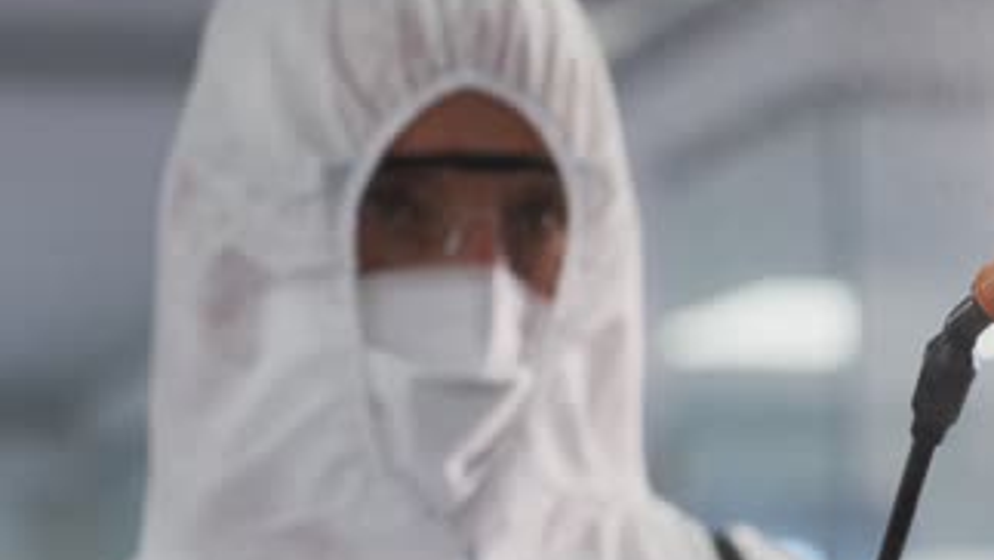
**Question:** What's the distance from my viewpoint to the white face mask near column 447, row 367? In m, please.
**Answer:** roughly 2.589 m

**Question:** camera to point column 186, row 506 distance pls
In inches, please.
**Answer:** roughly 100.6 in

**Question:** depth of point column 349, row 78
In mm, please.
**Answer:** roughly 2625 mm

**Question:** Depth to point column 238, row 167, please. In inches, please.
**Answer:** roughly 103.6 in

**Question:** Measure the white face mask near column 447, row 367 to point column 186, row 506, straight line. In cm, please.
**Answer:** roughly 18.7 cm

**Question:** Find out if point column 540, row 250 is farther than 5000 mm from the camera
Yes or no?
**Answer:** no

